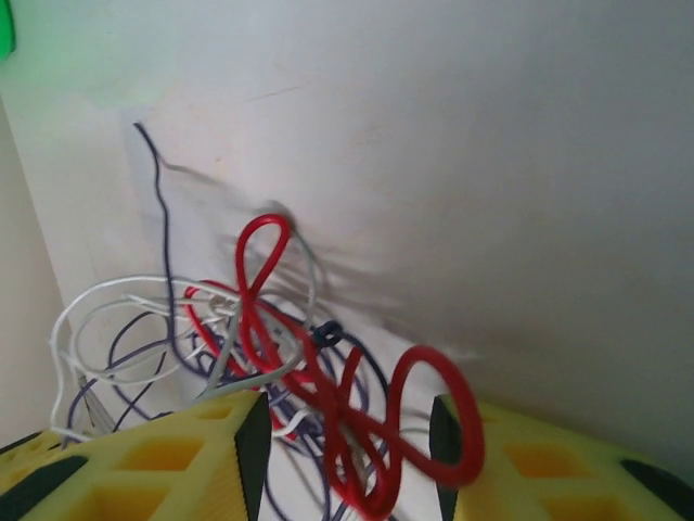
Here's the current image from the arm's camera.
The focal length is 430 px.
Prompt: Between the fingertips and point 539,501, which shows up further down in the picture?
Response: point 539,501

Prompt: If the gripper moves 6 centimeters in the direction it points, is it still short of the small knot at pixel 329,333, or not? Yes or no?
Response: no

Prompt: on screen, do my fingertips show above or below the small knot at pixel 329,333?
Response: below

